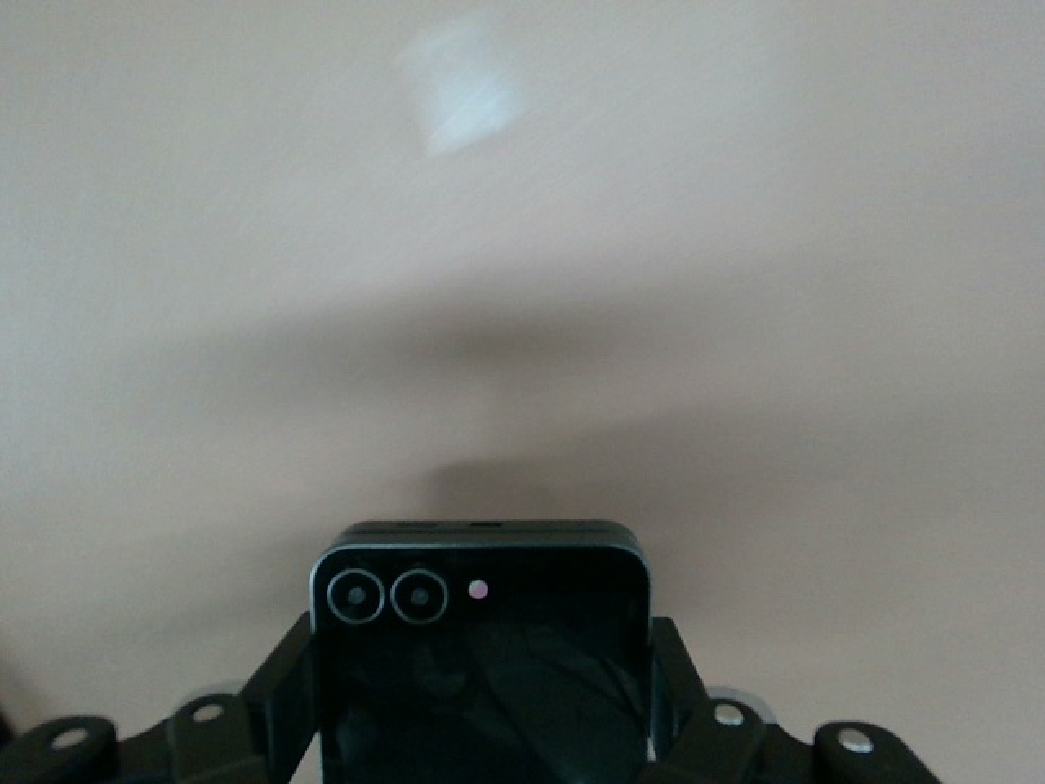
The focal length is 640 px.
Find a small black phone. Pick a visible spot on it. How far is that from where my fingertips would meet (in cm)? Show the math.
Where the fingertips would meet: pixel (487, 638), depth ≈ 16.4 cm
Small black phone: pixel (484, 645), depth ≈ 14.0 cm
Ahead = object depth - fingertip depth = 14.0 - 16.4 = -2.4 cm
Right of the fingertips ≈ 0.1 cm
Down from the fingertips ≈ -0.8 cm
Straight-line distance = √(ahead² + right² + down²) = √((-2.4)² + 0.1² + (-0.8)²) = 2.5 cm
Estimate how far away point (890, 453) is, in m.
0.219
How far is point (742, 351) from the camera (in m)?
0.207
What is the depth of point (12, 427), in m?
0.202
